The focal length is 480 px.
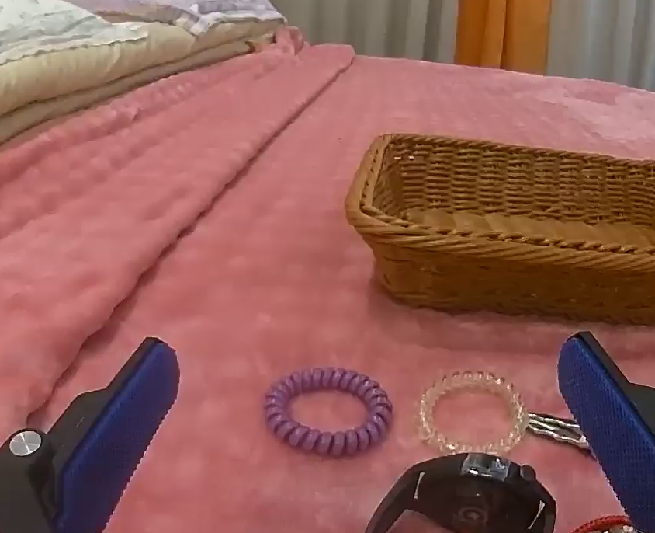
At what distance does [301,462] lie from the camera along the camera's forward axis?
0.182 m

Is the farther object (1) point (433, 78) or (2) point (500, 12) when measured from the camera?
(2) point (500, 12)

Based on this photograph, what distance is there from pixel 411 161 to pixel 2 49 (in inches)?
17.66

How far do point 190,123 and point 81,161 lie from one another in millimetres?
187

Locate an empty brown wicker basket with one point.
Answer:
(559, 238)

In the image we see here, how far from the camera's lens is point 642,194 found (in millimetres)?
350

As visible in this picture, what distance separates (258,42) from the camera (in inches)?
44.24

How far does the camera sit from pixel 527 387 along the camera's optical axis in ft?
0.708

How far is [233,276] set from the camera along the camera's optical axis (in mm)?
299

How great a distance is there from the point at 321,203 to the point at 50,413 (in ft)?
0.900

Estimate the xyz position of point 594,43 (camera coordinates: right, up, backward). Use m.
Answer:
(1.174, 0.962, -1.697)

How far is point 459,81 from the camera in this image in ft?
3.394

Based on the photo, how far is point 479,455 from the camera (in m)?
0.148

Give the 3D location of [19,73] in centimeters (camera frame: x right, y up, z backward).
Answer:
(-32.7, 18.6, -39.2)

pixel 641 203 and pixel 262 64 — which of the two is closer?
pixel 641 203

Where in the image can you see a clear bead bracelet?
(472, 412)

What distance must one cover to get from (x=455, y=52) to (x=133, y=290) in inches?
76.10

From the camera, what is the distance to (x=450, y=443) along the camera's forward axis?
190mm

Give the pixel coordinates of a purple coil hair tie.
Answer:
[329, 412]
